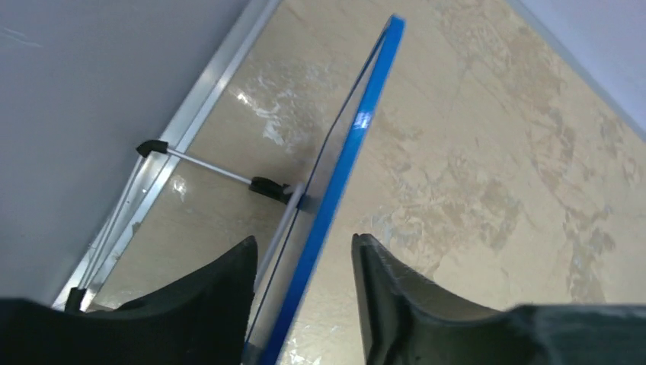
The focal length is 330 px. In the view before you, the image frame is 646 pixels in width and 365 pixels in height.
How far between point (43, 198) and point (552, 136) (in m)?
0.585

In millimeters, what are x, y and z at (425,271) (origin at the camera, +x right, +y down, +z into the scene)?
(114, 101, 383)

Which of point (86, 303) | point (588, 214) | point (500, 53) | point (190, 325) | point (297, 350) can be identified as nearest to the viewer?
point (190, 325)

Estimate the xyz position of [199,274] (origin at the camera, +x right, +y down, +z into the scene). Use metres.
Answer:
(-0.036, 0.025, 0.091)

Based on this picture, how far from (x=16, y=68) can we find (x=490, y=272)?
522 mm

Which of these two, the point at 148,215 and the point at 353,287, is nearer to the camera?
the point at 148,215

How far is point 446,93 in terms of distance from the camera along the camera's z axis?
0.393m

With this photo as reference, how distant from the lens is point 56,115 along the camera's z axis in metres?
0.261

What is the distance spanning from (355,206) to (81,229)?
0.810 feet

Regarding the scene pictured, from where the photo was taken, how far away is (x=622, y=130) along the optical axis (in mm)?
514

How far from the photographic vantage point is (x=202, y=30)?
297 mm

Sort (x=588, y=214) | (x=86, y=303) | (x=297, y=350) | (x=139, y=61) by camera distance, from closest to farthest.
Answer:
1. (x=86, y=303)
2. (x=139, y=61)
3. (x=297, y=350)
4. (x=588, y=214)

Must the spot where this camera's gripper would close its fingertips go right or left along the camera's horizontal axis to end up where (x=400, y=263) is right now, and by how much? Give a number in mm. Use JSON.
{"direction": "right", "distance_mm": 32}

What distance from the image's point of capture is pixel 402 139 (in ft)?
1.217

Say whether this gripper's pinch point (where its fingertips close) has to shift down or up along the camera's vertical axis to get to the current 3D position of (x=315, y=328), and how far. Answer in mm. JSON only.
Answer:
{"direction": "down", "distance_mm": 123}

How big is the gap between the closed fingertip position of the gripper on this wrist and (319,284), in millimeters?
205

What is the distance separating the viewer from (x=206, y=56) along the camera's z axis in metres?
0.299

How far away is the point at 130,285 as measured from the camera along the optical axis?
27.9 centimetres

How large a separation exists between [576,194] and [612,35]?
22.3 cm

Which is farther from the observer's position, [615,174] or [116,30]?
[615,174]

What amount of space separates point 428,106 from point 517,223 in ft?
0.669

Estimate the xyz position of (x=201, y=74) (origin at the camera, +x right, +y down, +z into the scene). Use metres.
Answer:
(-0.116, -0.102, 0.298)

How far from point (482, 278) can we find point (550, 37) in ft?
1.191

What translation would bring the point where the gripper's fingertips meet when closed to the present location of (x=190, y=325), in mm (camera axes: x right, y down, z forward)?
(-20, 5, -82)

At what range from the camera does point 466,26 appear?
1.326 ft

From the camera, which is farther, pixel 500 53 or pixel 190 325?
pixel 500 53

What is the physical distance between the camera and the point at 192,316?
6.8 cm
